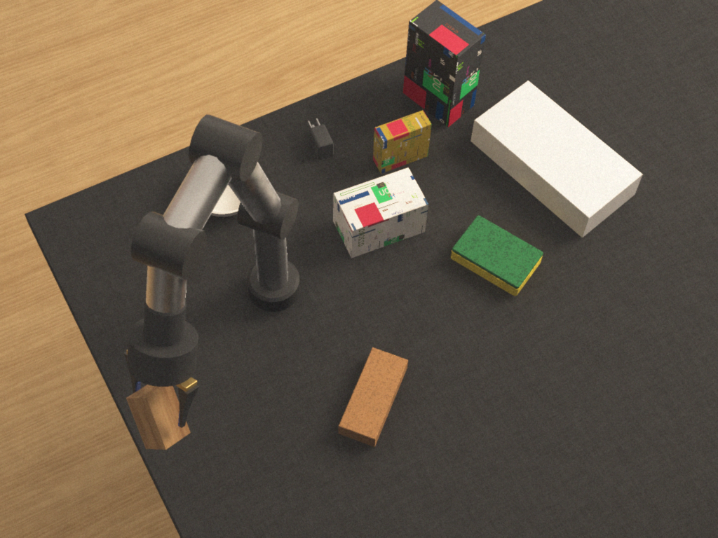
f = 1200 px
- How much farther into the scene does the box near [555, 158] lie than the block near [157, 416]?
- 0.37 m
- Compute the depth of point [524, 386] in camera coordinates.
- 1.57 m
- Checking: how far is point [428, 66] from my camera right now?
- 1.72 m
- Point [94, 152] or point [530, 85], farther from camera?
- point [94, 152]
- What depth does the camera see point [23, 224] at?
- 2.76 m
